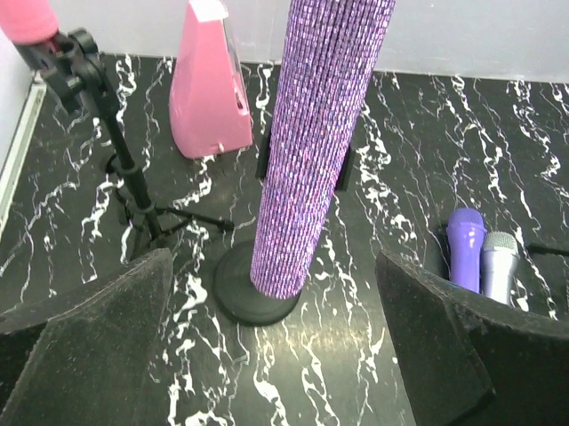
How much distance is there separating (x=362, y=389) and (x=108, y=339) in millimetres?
376

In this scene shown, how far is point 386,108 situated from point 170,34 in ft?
1.274

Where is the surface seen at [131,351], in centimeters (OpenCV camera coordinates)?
(-4.6, 4.3, 10.8)

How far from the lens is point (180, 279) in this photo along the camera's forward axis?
42.9 centimetres

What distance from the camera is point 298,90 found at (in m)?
0.148

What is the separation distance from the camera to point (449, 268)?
0.485m

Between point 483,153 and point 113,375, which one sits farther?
point 483,153

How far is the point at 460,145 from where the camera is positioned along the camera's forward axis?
1.961 ft

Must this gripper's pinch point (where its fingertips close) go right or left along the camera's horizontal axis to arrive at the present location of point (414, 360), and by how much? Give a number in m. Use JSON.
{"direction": "right", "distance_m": 0.045}

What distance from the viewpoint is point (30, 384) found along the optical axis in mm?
64

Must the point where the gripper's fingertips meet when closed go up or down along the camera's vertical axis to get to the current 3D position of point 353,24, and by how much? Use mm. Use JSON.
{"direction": "up", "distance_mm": 90}

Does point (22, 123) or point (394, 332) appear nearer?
point (394, 332)

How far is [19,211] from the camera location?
1.445 ft

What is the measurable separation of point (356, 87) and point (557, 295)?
20.71 inches

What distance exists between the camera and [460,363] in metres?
0.083

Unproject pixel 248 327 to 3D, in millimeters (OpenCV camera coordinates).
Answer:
(-35, 133, 414)

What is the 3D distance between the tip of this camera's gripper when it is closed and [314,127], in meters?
0.060

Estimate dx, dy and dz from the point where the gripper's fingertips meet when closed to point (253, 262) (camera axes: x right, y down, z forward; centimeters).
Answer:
(-1.3, 1.1, 6.8)

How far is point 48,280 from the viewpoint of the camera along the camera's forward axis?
0.407 m

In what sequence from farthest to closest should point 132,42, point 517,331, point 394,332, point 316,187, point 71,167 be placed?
point 132,42 > point 71,167 > point 316,187 > point 394,332 > point 517,331

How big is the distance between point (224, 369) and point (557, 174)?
0.634 metres

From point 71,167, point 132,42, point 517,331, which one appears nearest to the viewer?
point 517,331

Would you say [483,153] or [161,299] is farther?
[483,153]

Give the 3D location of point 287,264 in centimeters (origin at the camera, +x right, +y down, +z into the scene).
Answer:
(0.6, 2.8, 20.3)

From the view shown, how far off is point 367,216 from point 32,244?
0.441 metres

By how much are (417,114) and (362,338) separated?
0.409m

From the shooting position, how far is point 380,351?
42.1 cm
